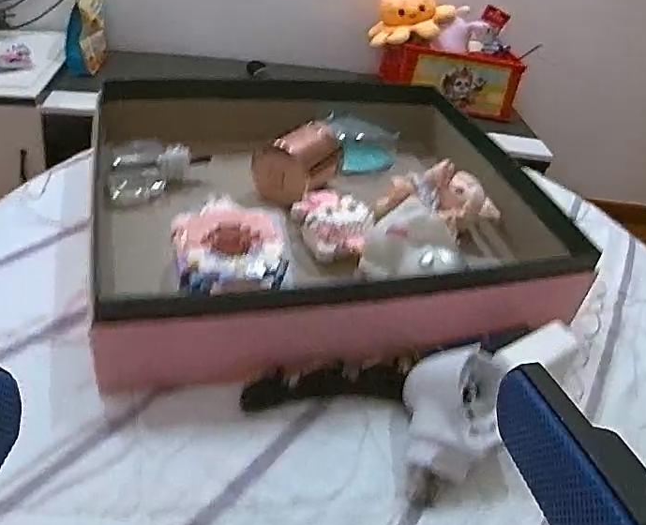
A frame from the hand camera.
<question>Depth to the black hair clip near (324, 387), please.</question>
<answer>I'd say 10.9 in.</answer>
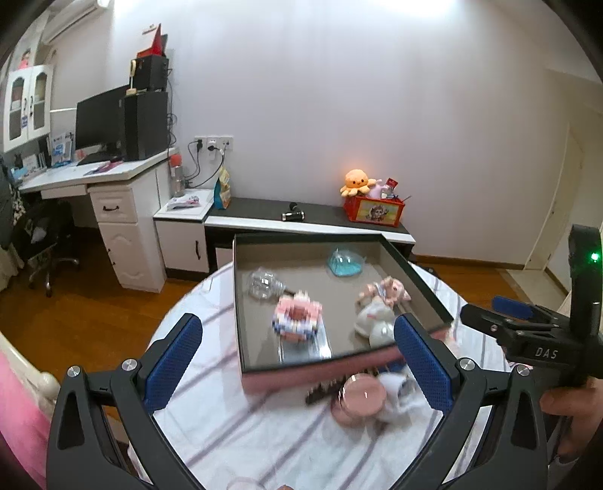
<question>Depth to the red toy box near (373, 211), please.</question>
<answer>I'd say 50.9 in.</answer>
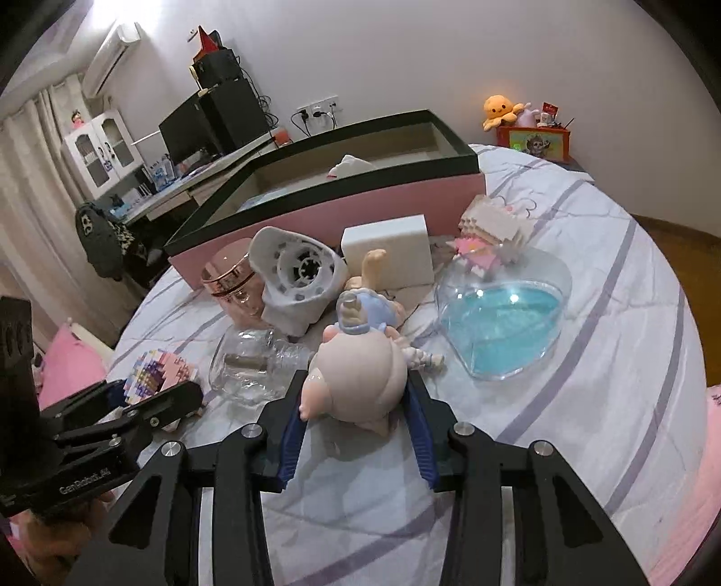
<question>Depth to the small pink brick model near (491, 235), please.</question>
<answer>I'd say 5.5 in.</answer>
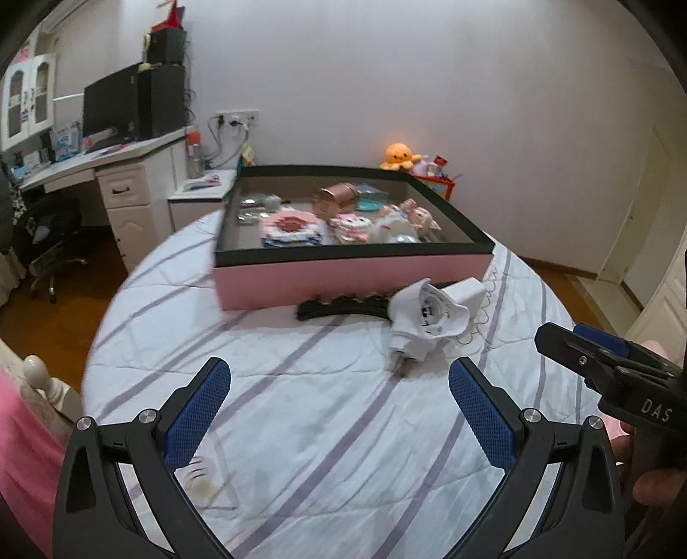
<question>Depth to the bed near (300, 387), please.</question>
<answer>I'd say 6.7 in.</answer>
